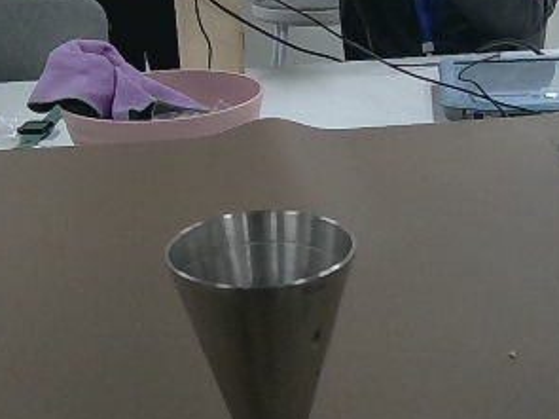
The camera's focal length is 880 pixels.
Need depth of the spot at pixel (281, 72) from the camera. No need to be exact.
133 centimetres

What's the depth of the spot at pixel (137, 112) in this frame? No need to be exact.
79 centimetres

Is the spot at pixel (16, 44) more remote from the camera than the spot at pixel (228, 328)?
Yes

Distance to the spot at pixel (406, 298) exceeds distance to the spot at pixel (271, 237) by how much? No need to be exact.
20 centimetres

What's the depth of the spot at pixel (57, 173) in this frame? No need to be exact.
63 centimetres

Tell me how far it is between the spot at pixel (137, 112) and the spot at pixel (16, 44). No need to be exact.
68 centimetres

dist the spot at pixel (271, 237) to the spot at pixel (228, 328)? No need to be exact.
4 centimetres

